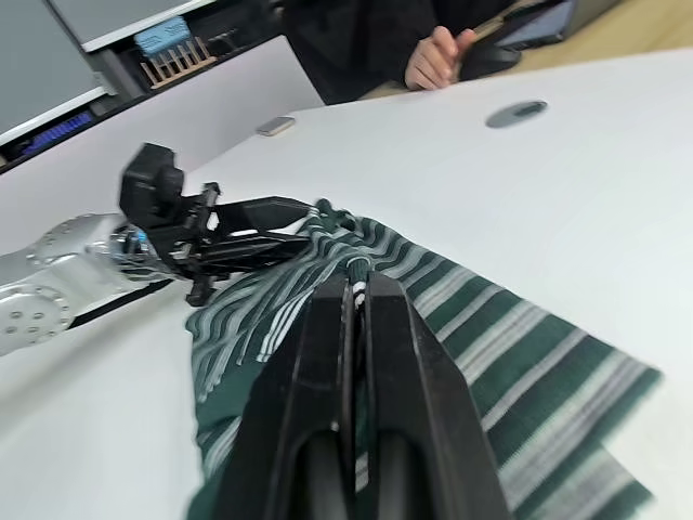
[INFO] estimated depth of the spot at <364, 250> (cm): 22.9
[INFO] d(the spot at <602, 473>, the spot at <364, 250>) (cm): 16.6
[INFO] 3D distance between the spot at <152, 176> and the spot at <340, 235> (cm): 12.8
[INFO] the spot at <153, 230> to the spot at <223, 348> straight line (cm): 10.6
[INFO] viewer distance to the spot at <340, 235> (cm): 25.0
